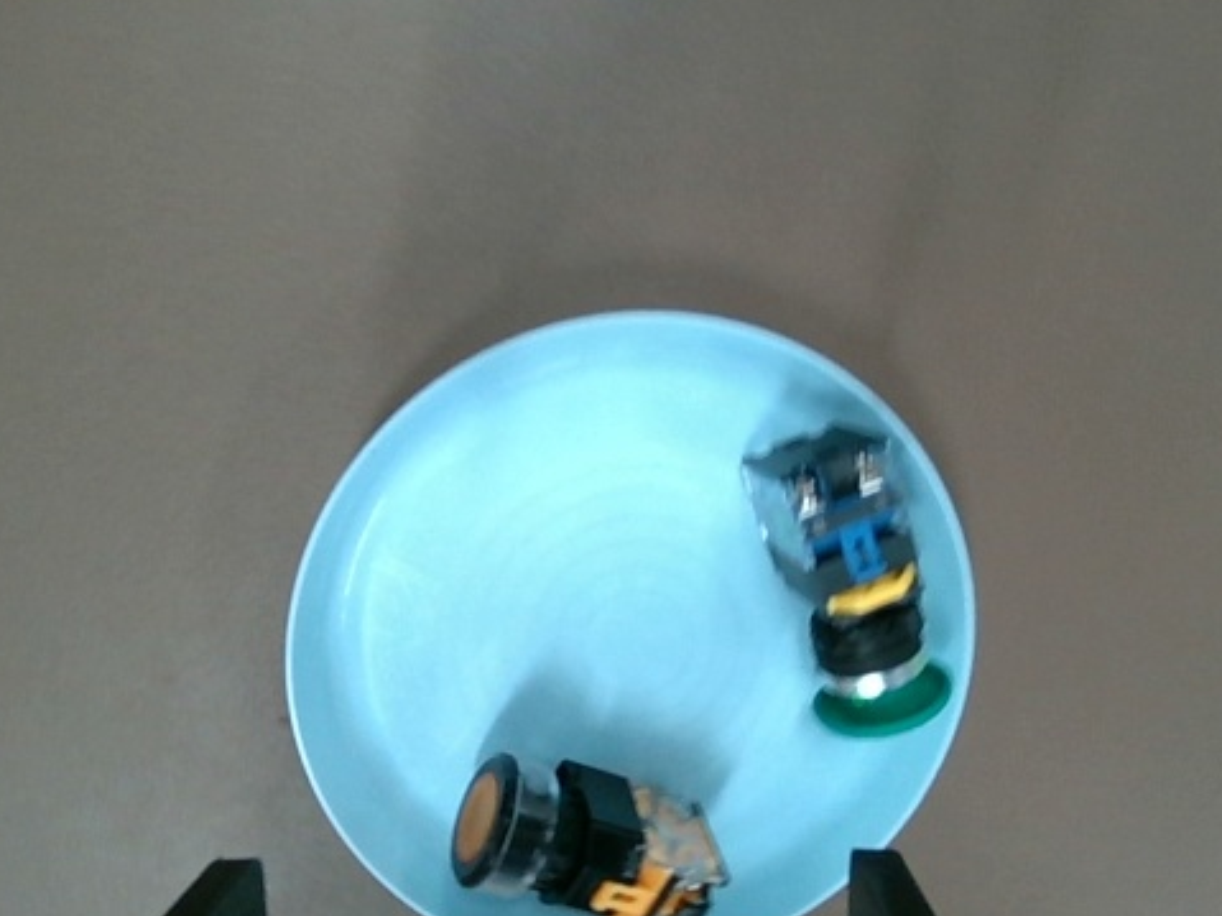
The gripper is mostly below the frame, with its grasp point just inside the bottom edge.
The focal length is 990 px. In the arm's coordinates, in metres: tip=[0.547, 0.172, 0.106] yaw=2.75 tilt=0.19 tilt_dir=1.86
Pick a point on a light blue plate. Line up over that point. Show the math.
Light blue plate: pixel (542, 580)
Going straight down, the gripper lands at: (536, 632)
Offset right in the picture: about 0.002 m
Offset up in the picture: about 0.015 m
Picture right, in the arm's axes = (cos(yaw), sin(yaw)) = (cos(2.75), sin(2.75)) = (-0.924, 0.382)
Picture up, in the arm's axes = (-sin(yaw), cos(yaw)) = (-0.382, -0.924)
Move = offset right * picture right + offset up * picture up = 0.002 * (-0.924, 0.382) + 0.015 * (-0.382, -0.924) = (-0.008, -0.013) m
New position = tip + move = (0.547, 0.172) + (-0.008, -0.013) = (0.539, 0.159) m
Length of the move = sqrt((-0.008)^2 + (-0.013)^2) = 0.015 m
Already lined up (within 0.02 m)? 0.015 < 0.02, so yes
